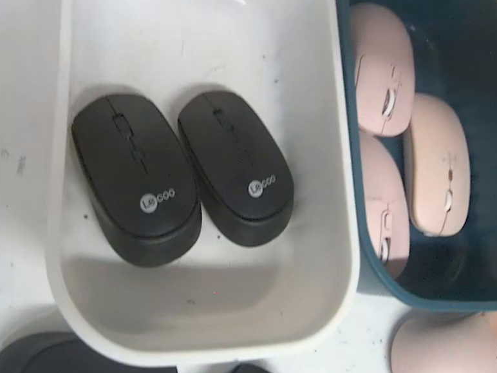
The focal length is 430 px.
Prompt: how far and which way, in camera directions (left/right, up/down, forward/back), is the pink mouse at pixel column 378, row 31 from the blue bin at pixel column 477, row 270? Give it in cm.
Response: Left by 7.6 centimetres, up by 16.9 centimetres, back by 0.3 centimetres.

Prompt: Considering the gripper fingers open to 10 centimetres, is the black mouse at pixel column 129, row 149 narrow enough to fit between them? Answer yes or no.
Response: Yes.

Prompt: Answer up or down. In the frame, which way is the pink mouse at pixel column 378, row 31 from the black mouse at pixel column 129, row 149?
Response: Up.

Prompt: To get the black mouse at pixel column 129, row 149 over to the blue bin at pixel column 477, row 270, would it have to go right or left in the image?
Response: Right.

